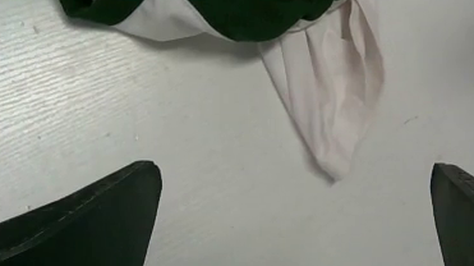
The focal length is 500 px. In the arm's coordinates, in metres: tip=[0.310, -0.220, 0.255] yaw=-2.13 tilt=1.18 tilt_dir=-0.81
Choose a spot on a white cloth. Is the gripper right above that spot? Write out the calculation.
White cloth: at (325, 65)
Going straight down, the gripper lands at: (128, 206)
Gap right in the picture ≈ 0.155 m
Gap up in the picture ≈ 0.126 m
Picture right, in the arm's axes = (cos(yaw), sin(yaw)) = (cos(-2.13), sin(-2.13)) = (-0.531, -0.848)
Picture up, in the arm's axes = (-sin(yaw), cos(yaw)) = (0.848, -0.531)
Move = gap right * picture right + gap up * picture up = 0.155 * (-0.531, -0.848) + 0.126 * (0.848, -0.531) = (0.025, -0.198) m
New position = tip + move = (0.310, -0.220) + (0.025, -0.198) = (0.335, -0.418) m
Distance to move = sqrt(0.025^2 + (-0.198)^2) = 0.200 m
Lined up (within 0.02 m)? 0.200 >= 0.02, so no
